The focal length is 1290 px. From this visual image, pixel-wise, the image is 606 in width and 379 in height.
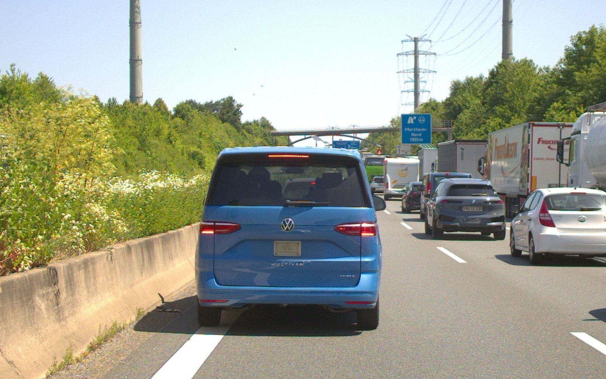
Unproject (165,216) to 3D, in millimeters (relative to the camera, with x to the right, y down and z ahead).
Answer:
(-1783, 348, 16790)

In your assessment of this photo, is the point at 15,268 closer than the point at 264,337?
Yes

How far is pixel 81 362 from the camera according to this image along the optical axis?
10388mm

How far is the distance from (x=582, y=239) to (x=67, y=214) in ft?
49.0

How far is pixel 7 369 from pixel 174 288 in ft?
25.4

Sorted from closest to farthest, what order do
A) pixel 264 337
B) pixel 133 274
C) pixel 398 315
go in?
pixel 264 337, pixel 133 274, pixel 398 315

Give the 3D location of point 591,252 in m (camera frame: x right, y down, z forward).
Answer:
(5.33, 1.16, 23.71)

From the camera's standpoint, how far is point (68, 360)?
10.1 metres

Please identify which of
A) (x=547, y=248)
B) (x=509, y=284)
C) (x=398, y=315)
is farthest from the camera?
(x=547, y=248)

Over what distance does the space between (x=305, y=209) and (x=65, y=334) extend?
2.93 metres

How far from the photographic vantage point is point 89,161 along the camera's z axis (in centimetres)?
1379

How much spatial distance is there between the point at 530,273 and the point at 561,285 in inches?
108

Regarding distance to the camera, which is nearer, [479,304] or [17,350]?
[17,350]

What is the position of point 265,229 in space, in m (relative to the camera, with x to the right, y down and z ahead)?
(-0.36, 0.38, 12.54)

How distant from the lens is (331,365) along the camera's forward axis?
35.7 ft

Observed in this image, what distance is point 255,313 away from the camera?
43.4ft

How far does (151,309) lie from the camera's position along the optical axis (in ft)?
46.6

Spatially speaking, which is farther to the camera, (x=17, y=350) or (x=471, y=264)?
(x=471, y=264)

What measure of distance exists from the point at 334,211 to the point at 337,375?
2.61m

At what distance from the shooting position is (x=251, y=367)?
34.8 feet

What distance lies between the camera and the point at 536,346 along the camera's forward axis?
475 inches

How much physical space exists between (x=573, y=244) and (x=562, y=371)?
535 inches

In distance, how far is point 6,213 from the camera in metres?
9.71
